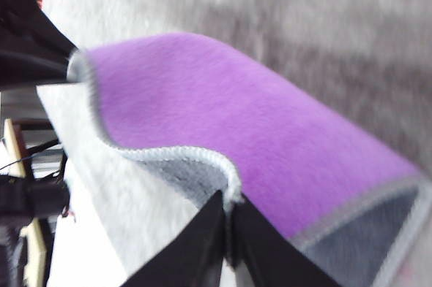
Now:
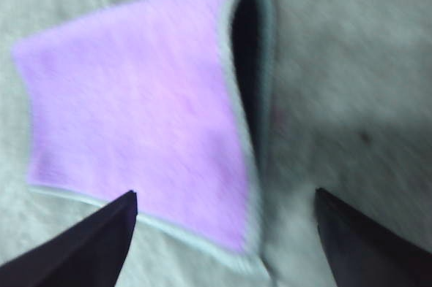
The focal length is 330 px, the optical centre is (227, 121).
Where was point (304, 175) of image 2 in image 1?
out of view
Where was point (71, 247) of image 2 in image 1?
on the gripper
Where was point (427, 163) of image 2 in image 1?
out of view
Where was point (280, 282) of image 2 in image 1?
out of view
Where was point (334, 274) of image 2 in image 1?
on the gripper
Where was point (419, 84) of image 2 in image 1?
out of view
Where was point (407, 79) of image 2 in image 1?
out of view
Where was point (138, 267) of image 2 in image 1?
[235, 285]
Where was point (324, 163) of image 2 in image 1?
out of view
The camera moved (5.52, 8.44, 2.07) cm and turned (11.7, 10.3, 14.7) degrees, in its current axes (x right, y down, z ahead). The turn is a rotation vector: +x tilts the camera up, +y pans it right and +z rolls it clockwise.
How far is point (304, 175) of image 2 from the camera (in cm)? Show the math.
Match in image 1: out of view, so can't triangulate
Estimated depth ≈ 12.9 cm
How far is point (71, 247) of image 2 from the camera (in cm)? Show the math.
Match in image 1: it moves with the camera, so can't triangulate
Estimated depth ≈ 8.3 cm
